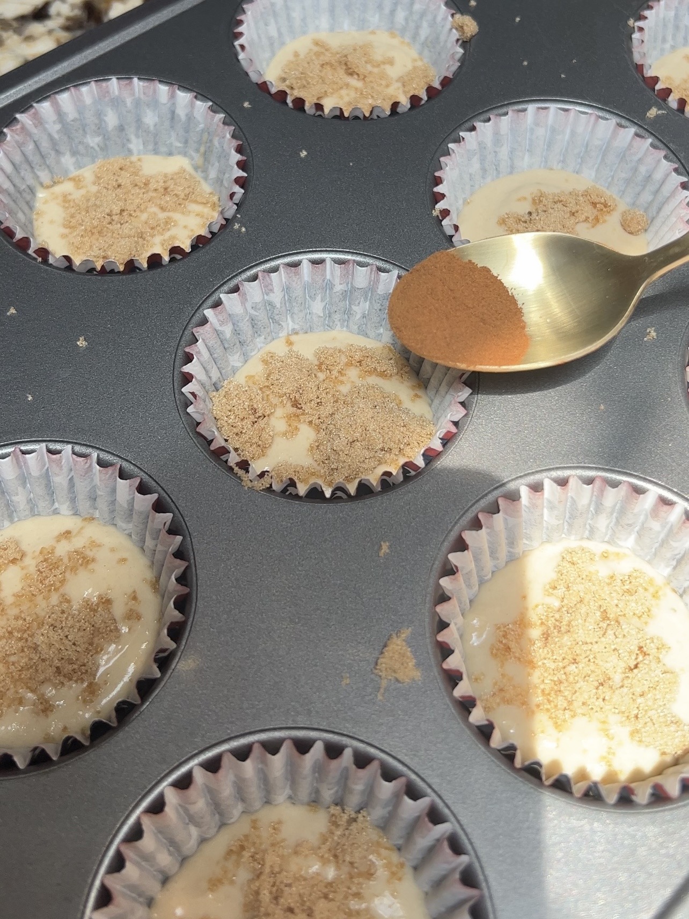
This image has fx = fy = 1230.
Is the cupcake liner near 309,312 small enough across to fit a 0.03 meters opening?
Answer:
No.
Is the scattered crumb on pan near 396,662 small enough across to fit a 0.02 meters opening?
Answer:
Yes.
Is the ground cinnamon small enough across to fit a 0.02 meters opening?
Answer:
No.
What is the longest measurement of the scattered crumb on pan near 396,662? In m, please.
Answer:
0.015
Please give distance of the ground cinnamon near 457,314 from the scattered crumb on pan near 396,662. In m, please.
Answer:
0.082
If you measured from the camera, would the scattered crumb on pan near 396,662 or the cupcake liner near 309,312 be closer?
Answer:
scattered crumb on pan
